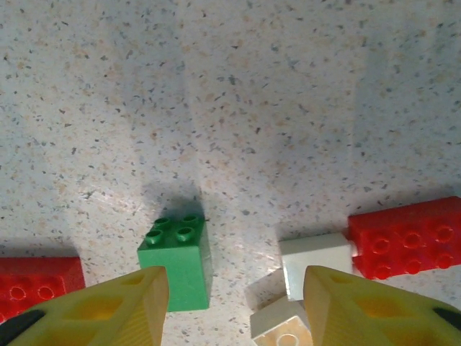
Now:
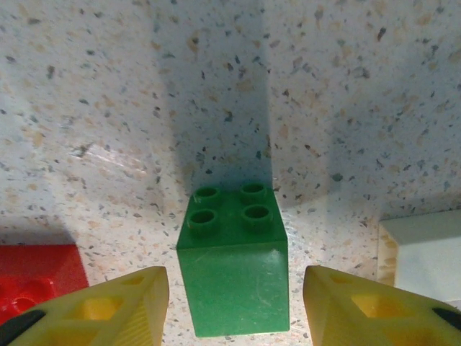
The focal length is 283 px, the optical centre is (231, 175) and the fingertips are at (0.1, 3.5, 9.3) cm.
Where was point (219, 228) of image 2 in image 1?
[164, 240]
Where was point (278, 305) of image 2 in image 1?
[198, 289]
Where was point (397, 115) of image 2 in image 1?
[276, 174]
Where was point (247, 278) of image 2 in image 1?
[179, 270]
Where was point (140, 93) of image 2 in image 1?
[124, 162]
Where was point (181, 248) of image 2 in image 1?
[139, 251]
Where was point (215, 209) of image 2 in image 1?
[163, 230]
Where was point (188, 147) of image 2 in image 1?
[152, 193]
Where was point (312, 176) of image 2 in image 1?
[230, 211]
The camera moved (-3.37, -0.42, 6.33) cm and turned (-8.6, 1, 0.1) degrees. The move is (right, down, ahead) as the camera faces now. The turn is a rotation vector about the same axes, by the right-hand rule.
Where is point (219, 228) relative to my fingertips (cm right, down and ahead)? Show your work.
In image 1: (164, 240)
Lens distortion: small
With the camera's turn undone = (164, 240) rotated by (8.6, -1, -0.1) degrees = (160, 197)
Parallax in x = 160 − 219 = -59 px
Pixels from centre = 160 − 231 = -71 px
Depth = (focal length × move right − pixels from centre × move ahead) ÷ parallax = (283 × (-3.37) − (-71) × 6.33) ÷ (-59) = (-953.71 − (-449.43)) ÷ (-59) = -504.28 ÷ (-59) = 8.5 cm
Right of the camera = (x − centre x) × depth ÷ focal length = (219 − 231) × 8.5 ÷ 283 = -0.4 cm
Down from the camera = (y − centre y) × depth ÷ focal length = (228 − 175) × 8.5 ÷ 283 = 1.6 cm
Offset = (right, down, depth) − fingertips = (-0.4, 1.6, 8.5) − (0.1, 3.5, 9.3) = (-0.5, -1.9, -0.8) cm
Between the fingers? no
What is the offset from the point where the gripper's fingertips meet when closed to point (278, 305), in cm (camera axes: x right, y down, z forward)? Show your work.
In image 1: (198, 289)
Lens distortion: small
With the camera's turn undone = (198, 289) rotated by (8.6, -1, -0.1) degrees = (195, 242)
Parallax in x = 195 − 278 = -83 px
Pixels from centre = 195 − 231 = -36 px
Depth = (focal length × move right − pixels from centre × move ahead) ÷ parallax = (283 × (-3.37) − (-36) × 6.33) ÷ (-83) = (-953.71 − (-227.88)) ÷ (-83) = -725.83 ÷ (-83) = 8.7 cm
Right of the camera = (x − centre x) × depth ÷ focal length = (278 − 231) × 8.7 ÷ 283 = 1.4 cm
Down from the camera = (y − centre y) × depth ÷ focal length = (305 − 175) × 8.7 ÷ 283 = 4.0 cm
Offset = (right, down, depth) − fingertips = (1.4, 4.0, 8.7) − (0.1, 3.5, 9.3) = (1.3, 0.5, -0.6) cm
Between the fingers? yes
